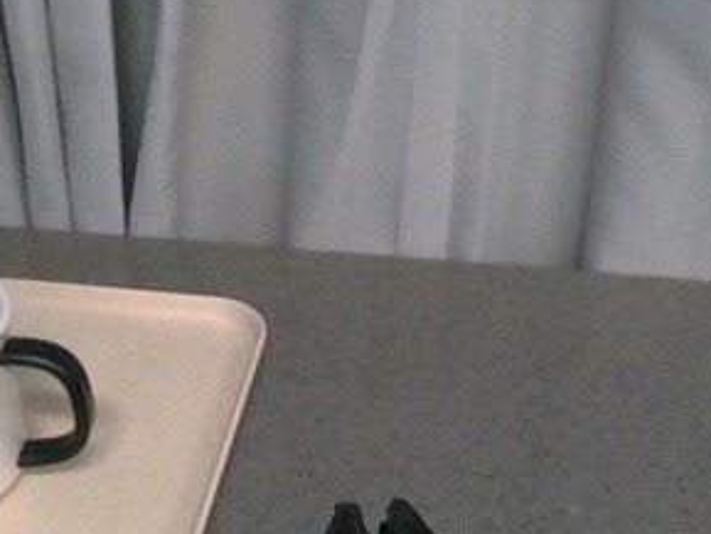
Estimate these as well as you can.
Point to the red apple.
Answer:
No red apple visible.
